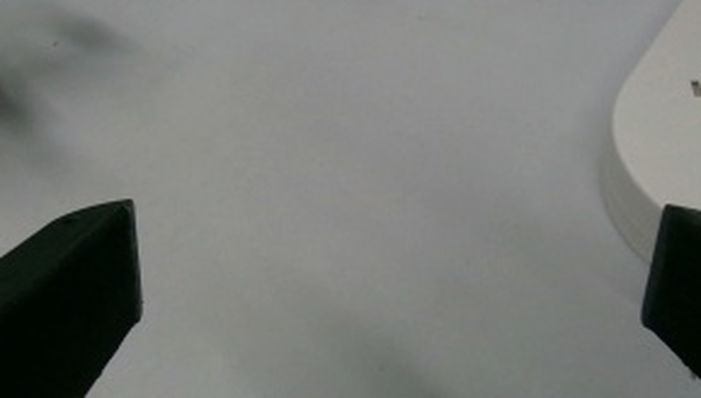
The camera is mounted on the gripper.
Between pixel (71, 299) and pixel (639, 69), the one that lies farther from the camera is pixel (639, 69).
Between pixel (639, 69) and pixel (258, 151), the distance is 0.16 meters.
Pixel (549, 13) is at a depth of 0.26 meters.
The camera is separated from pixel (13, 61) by 0.37 meters.
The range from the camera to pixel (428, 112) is 0.24 meters.
